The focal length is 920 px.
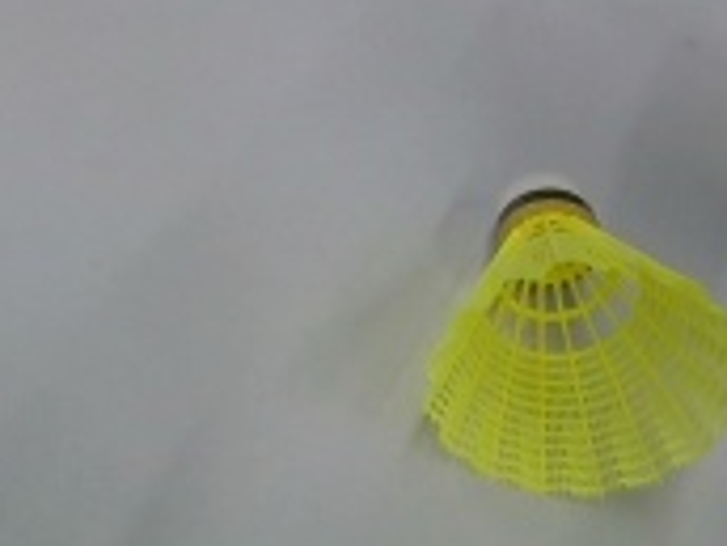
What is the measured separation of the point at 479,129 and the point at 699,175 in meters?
0.080

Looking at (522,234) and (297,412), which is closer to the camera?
(297,412)

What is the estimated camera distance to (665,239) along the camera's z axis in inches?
11.39

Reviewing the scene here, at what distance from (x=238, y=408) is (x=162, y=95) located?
0.320ft

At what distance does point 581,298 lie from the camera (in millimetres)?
240

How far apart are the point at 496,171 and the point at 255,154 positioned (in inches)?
2.98

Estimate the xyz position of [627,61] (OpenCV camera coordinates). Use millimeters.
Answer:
(95, -77, 339)

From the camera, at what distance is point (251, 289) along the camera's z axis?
0.734 ft

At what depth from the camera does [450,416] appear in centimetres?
21.2

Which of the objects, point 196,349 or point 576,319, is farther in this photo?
point 576,319

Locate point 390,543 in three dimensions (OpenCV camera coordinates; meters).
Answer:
(0.005, 0.057, 0.199)

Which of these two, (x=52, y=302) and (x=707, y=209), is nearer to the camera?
(x=52, y=302)

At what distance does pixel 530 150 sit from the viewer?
0.956 feet

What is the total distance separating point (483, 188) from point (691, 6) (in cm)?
16.2

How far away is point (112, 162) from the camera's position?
232 mm

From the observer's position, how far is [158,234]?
223 mm

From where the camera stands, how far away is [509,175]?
0.925 ft

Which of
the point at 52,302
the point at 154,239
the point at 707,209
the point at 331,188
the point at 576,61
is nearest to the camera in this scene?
the point at 52,302

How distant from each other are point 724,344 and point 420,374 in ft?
0.224

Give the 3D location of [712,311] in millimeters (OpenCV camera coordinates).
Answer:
(69, 7, 190)

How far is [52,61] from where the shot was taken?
9.63 inches

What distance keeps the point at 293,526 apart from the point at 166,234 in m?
0.077

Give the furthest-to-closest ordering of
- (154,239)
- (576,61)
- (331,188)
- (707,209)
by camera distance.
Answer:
(576,61) → (707,209) → (331,188) → (154,239)
